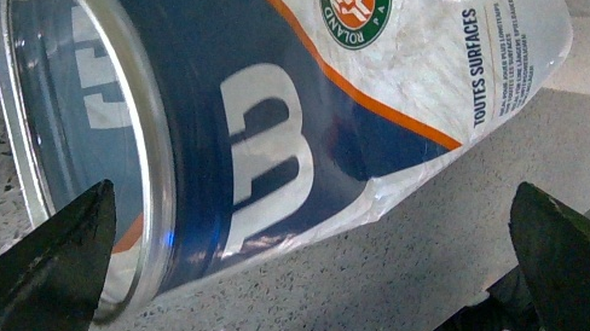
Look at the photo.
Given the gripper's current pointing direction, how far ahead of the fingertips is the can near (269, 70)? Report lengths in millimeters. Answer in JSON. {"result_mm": 15}
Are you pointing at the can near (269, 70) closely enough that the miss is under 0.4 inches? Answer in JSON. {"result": false}
